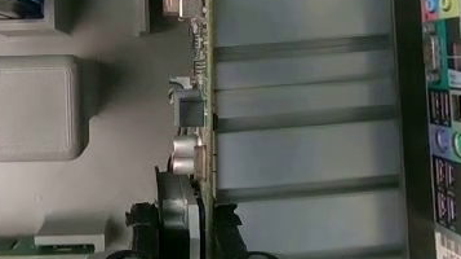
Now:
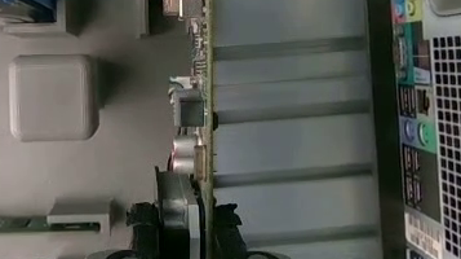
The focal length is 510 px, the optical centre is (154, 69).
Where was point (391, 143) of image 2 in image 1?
[420, 153]
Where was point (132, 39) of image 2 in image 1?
[130, 37]
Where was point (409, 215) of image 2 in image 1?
[441, 235]
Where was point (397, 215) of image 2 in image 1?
[426, 234]
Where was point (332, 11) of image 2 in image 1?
[353, 6]
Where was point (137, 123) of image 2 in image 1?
[136, 132]
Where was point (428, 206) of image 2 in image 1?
out of view
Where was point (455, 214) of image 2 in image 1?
out of view
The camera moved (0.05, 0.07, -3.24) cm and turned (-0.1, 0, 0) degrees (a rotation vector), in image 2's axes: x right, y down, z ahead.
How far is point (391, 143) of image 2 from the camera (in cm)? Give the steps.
In image 1: (420, 153)
Lens distortion: small
Without the rotation = (420, 153) rotated by (0.1, 0, 0) degrees = (420, 152)
Disparity in x = 420 - 391 = 29 px
Pixels from centre = 420 - 154 = 266 px
Depth = (focal length * move right - pixels from centre * move ahead) / disparity = (510 * 0.05 - 266 * (-3.24)) / 29 = (25.5 - (-861.84)) / 29 = 887.34 / 29 = 30.6 cm
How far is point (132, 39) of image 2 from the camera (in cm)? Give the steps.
In image 1: (130, 37)
Lens distortion: small
Without the rotation = (130, 37) rotated by (0.1, 0, 0) degrees = (130, 36)
Disparity in y = 36 - 39 = -3 px, too small to triangulate
Estimated depth: about 31.1 cm
